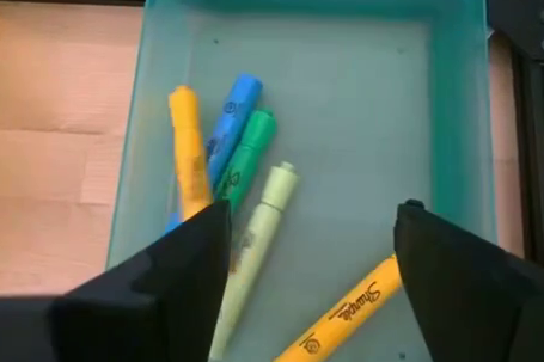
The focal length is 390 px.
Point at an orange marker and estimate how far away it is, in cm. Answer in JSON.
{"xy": [187, 149], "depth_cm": 21.1}
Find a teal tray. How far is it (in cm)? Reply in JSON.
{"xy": [441, 124], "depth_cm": 22.8}
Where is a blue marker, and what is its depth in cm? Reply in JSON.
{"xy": [234, 112], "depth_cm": 23.4}
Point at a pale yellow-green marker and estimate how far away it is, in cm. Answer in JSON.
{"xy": [260, 232], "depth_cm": 22.5}
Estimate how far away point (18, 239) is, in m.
0.243
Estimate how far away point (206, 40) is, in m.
0.266
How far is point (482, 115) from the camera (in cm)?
19.5
